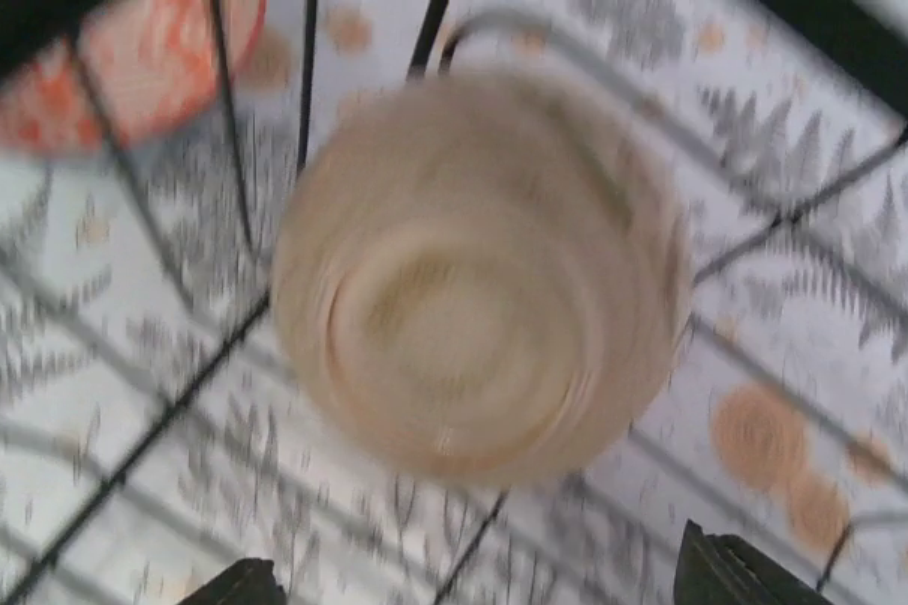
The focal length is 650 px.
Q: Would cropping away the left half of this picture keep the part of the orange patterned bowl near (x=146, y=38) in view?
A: no
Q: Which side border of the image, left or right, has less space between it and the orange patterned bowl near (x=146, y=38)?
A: left
